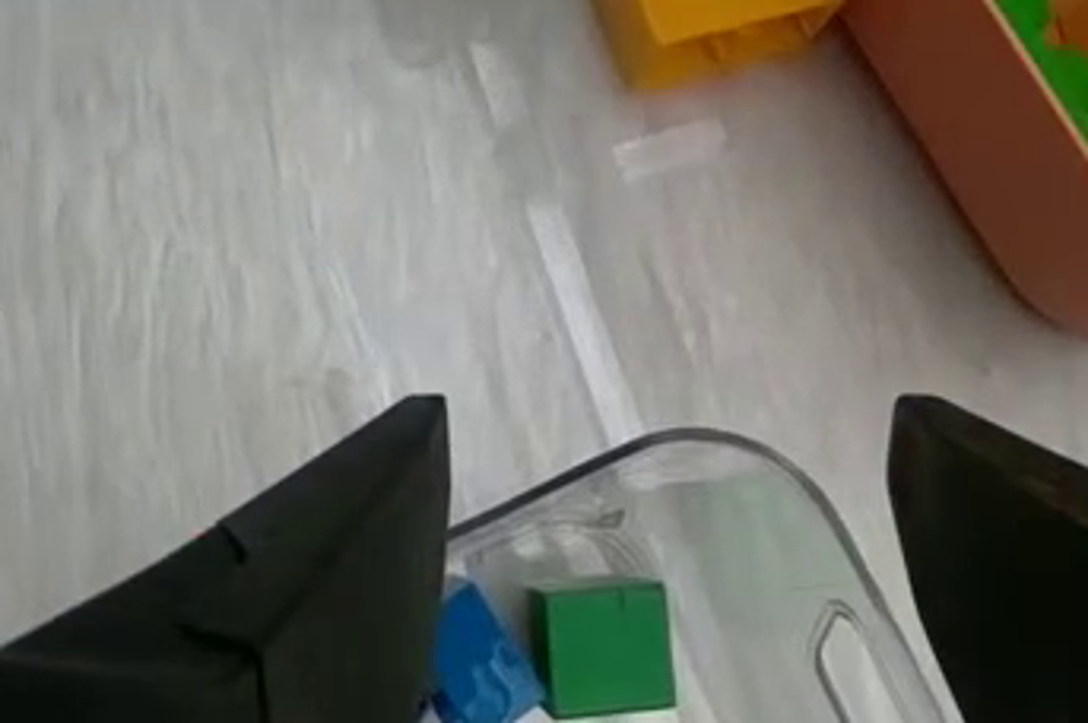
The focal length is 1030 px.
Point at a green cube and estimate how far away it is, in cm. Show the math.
Position in the image: (604, 648)
Edge pixels: (595, 580), (609, 716)
Span in pixels = sqrt((609 - 595)^2 + (716 - 580)^2) = 137 px
True span: about 3.3 cm
Depth = focal length * true span / span in pixels = 1030 * 3.3 / 137 = 24.8 cm
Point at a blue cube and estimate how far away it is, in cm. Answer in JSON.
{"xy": [467, 657], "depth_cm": 24.5}
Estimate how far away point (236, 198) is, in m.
0.296
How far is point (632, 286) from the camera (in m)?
0.310
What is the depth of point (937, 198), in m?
0.336
